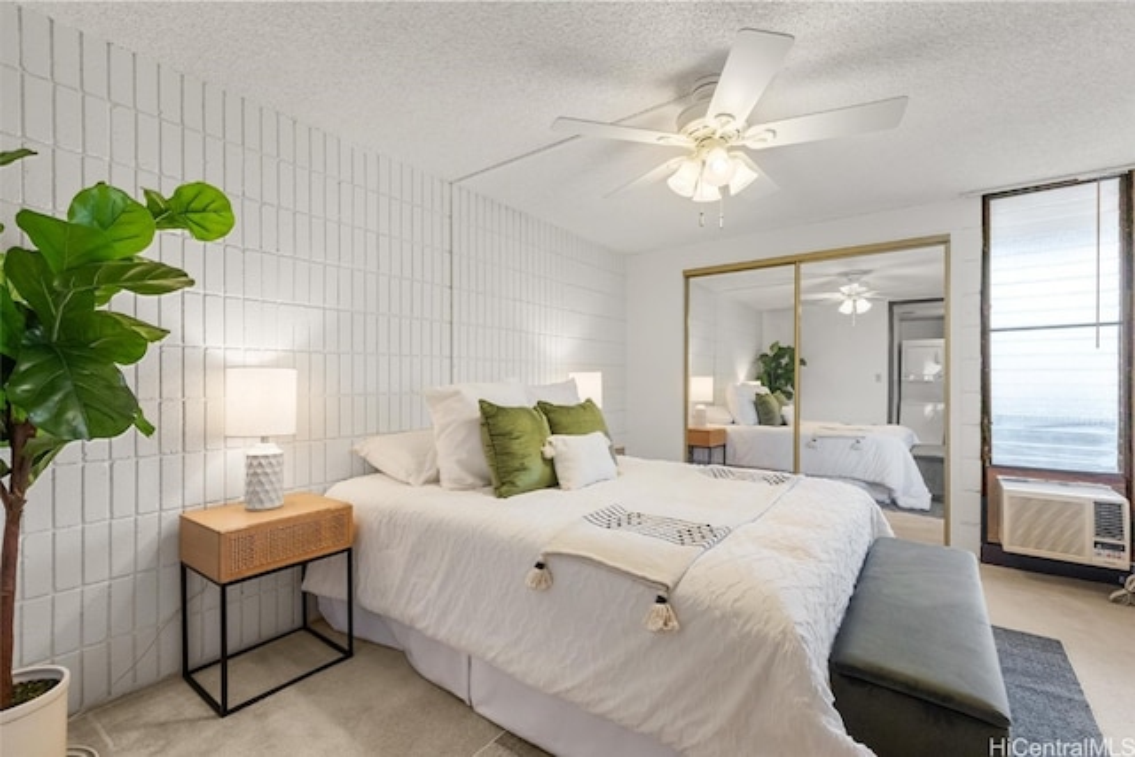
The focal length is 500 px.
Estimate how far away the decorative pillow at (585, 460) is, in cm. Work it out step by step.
Opposite edges: (546, 457), (614, 457)
Actual span ≈ 33.2 cm
Apparent span = 614 - 546 = 68 px
Depth = focal length * actual span / apparent span = 500 * 33.2 / 68 = 244.1 cm
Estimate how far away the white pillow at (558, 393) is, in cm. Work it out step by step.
Opposite edges: (529, 398), (579, 388)
Actual span ≈ 30.3 cm
Apparent span = sqrt((579 - 529)^2 + (398 - 388)^2) = 51 px
Depth = focal length * actual span / apparent span = 500 * 30.3 / 51 = 297.1 cm
